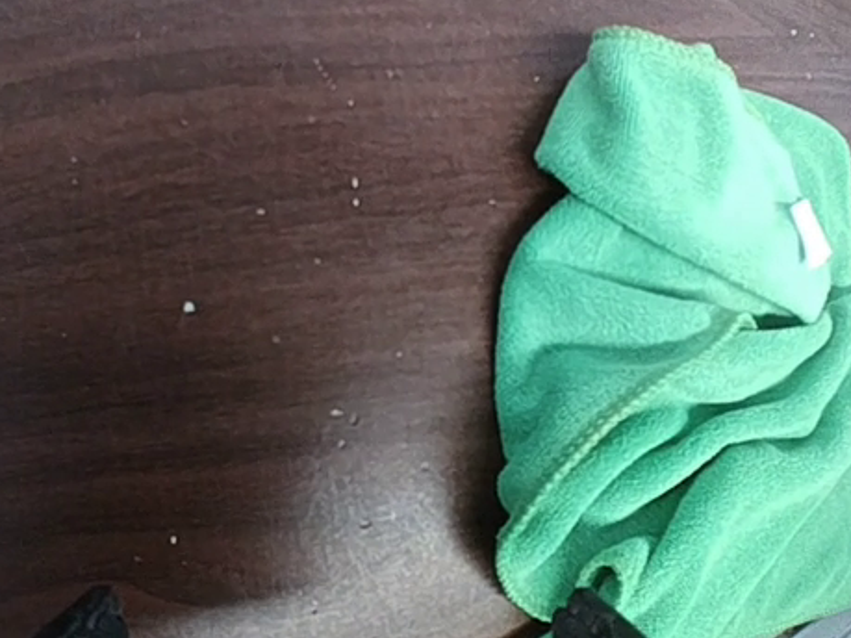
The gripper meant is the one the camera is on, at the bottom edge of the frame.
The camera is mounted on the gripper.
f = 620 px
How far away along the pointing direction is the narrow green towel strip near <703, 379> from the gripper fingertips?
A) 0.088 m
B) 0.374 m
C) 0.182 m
A) 0.088 m
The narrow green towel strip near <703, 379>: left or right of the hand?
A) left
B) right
B) right
